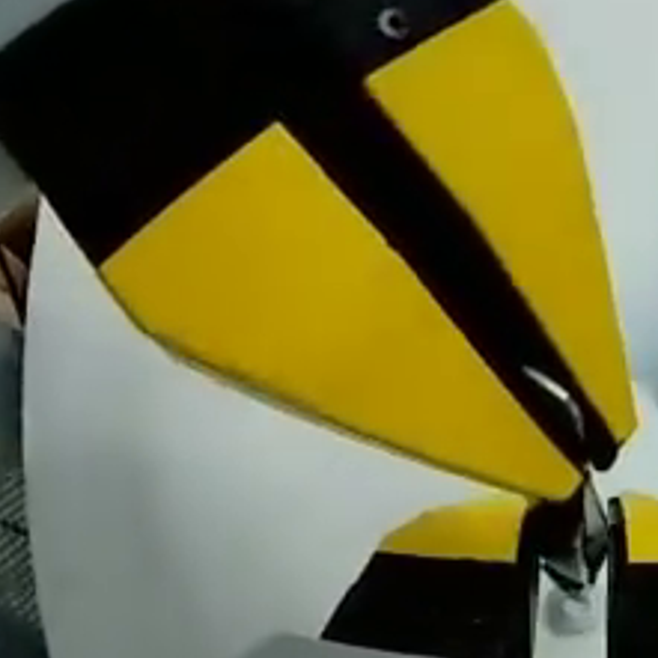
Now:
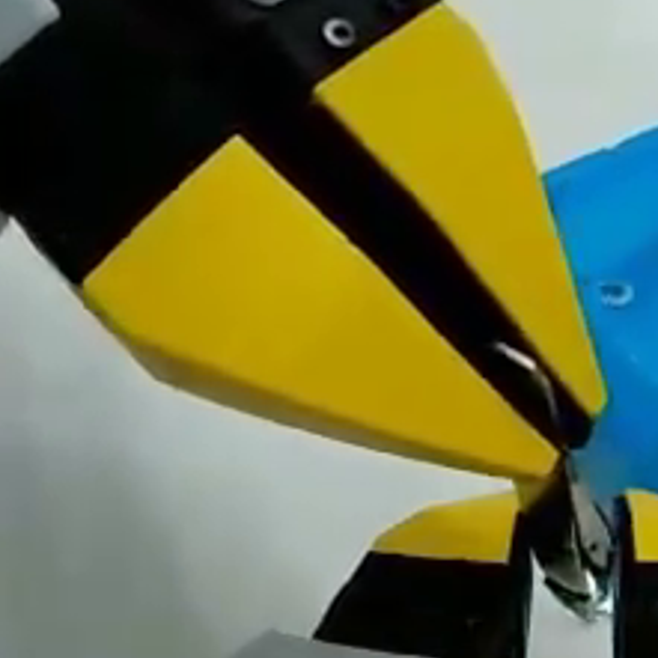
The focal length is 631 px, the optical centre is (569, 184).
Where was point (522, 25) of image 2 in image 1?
[639, 31]
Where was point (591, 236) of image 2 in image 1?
out of view
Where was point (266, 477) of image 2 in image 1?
hidden
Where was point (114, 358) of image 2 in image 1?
hidden
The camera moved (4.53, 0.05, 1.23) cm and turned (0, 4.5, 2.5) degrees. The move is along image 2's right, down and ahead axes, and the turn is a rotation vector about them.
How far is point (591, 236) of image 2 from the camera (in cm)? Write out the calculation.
Match in image 1: out of view, so can't triangulate
Depth by eye ≈ 23.2 cm
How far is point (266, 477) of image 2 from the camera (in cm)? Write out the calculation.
Match in image 1: hidden, so can't triangulate
Depth by eye ≈ 16.3 cm
